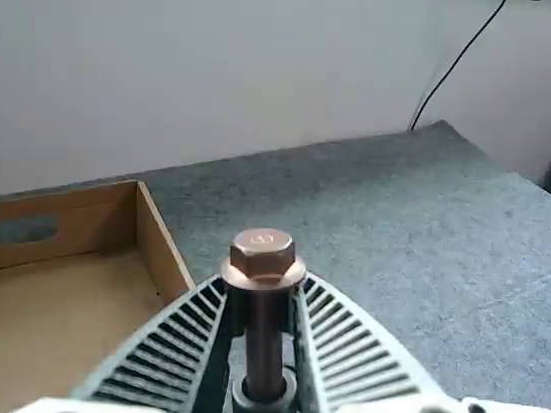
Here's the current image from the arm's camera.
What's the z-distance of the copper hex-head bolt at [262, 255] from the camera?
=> 11.5 cm
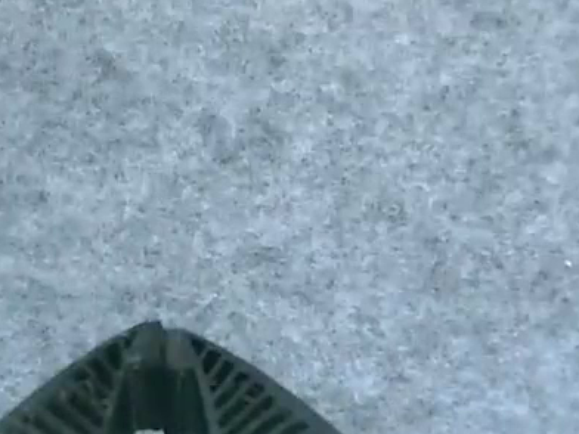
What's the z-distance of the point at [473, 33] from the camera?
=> 14.7 cm
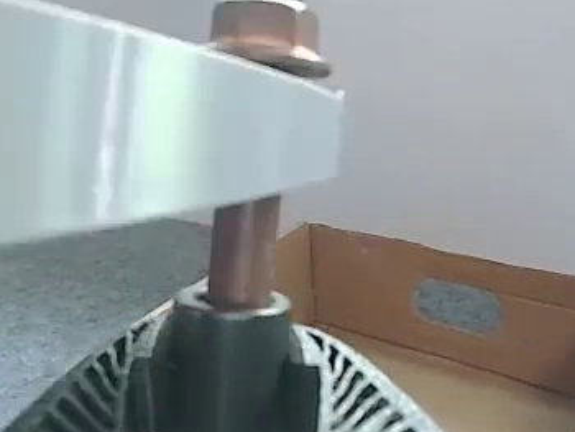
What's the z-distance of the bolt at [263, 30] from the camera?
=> 11.6 cm
